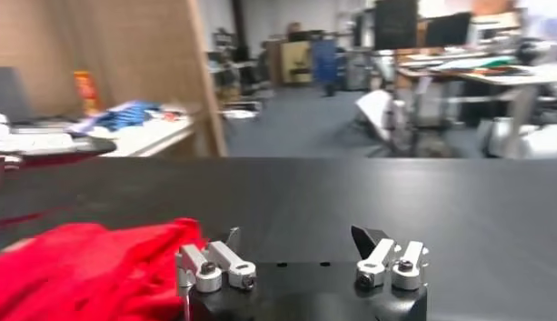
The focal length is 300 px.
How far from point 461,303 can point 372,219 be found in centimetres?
14.4

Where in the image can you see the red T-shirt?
[81, 267]

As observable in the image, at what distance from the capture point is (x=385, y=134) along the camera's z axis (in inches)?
119.71

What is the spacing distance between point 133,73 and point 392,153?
5.947 feet

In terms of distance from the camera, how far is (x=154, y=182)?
0.587 meters

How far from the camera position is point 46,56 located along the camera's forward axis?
5.331 ft

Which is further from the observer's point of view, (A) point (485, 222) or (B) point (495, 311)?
(A) point (485, 222)

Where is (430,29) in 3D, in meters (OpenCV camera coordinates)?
(1.748, -1.505, 3.409)

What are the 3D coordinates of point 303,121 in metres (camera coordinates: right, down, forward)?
(0.344, -0.546, 4.199)

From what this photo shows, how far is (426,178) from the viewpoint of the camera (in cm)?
47.4

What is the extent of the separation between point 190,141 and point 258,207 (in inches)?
36.27

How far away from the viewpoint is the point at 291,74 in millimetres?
7148

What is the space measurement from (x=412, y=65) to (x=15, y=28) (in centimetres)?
255.9

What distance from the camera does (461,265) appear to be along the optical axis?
29.9 cm

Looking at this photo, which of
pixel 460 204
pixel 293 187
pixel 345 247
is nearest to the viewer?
pixel 345 247

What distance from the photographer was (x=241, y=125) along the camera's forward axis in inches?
169.58

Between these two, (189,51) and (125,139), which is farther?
(189,51)

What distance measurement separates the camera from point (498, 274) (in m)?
0.283
